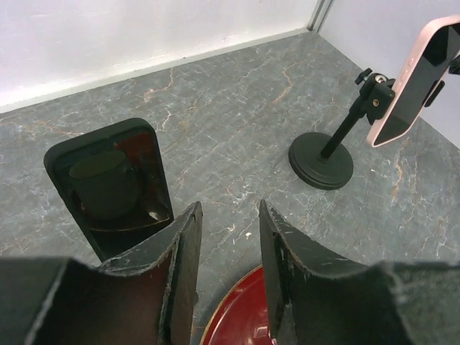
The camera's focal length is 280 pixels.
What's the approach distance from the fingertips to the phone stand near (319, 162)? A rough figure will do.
23cm or so.

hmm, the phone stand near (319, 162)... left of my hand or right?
Confirmed: right.

